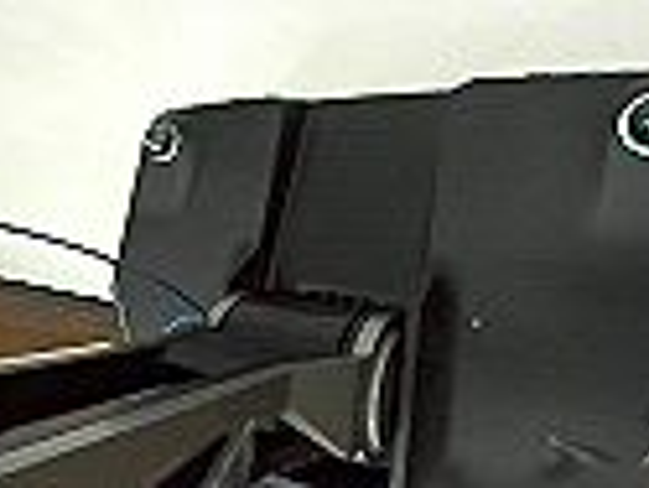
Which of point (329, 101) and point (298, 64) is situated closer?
point (329, 101)

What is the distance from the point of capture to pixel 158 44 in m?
1.008

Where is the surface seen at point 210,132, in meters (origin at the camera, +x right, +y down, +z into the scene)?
(-0.144, -0.142, 0.594)

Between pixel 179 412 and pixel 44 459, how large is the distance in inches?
2.34

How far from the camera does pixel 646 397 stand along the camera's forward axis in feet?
1.172

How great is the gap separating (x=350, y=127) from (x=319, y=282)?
0.623ft

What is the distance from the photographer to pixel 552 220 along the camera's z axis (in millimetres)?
404

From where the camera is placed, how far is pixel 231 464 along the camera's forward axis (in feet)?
0.568

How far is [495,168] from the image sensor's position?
0.428 m

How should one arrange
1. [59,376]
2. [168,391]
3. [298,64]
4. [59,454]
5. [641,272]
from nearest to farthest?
[59,454], [168,391], [59,376], [641,272], [298,64]

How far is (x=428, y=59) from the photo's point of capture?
0.746 metres

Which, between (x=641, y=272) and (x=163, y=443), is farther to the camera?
(x=641, y=272)

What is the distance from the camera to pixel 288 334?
15.33 inches

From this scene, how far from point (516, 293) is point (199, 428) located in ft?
0.962

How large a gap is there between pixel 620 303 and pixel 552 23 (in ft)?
1.558

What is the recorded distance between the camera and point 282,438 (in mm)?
316

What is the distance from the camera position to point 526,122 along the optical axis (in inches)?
16.68

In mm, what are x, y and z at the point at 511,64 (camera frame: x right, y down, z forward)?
(275, -265, 689)

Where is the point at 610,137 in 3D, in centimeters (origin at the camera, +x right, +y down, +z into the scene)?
(24.1, -9.0, 39.3)

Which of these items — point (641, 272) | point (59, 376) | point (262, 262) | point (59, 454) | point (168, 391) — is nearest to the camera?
point (59, 454)

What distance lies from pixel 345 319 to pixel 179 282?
0.881ft

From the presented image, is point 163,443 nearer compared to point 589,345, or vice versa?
point 163,443

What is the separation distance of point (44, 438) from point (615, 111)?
451mm
